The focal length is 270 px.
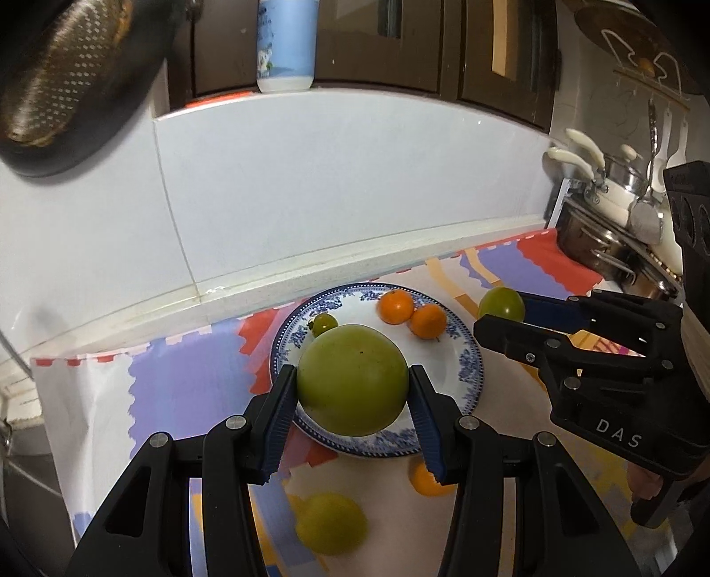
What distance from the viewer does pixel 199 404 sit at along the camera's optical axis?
227 millimetres

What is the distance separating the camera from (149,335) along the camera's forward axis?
0.260 m

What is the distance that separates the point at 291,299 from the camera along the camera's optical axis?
0.329 m

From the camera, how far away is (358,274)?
35.6cm

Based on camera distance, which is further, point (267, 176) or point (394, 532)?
point (267, 176)

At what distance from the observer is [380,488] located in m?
0.181

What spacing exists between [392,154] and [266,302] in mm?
230

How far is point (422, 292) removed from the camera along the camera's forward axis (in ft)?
1.181

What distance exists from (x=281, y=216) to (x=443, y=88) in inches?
12.57

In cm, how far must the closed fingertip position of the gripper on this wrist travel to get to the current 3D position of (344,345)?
3.6

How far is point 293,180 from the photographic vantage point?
0.840ft

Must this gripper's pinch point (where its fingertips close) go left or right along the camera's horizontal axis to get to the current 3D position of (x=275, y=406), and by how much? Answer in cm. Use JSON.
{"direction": "left", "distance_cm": 2.6}

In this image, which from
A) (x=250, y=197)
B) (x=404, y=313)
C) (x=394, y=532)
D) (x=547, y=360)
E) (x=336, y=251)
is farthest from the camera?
(x=336, y=251)

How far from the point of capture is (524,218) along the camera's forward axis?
0.488 m

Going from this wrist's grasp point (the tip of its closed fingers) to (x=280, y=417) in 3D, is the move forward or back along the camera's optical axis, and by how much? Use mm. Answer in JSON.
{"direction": "back", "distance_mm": 44}

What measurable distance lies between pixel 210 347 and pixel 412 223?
1.003 ft

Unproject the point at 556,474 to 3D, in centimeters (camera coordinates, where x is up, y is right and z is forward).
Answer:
(-4.6, 5.5, 4.6)

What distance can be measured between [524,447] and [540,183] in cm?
60.2

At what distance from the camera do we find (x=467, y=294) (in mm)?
366

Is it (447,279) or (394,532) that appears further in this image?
(447,279)

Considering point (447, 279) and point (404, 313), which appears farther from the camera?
point (447, 279)

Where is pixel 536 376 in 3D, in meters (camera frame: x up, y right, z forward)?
(-0.087, 0.217, 0.259)

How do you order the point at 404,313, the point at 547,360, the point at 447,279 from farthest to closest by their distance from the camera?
1. the point at 447,279
2. the point at 404,313
3. the point at 547,360

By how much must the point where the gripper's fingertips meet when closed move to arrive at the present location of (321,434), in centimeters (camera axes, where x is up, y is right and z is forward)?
(-7.5, -2.5, 7.5)

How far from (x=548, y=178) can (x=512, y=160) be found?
178mm

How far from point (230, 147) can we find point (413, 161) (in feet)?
0.701

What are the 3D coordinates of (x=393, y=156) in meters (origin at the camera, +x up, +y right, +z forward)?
(0.171, 0.049, 0.285)
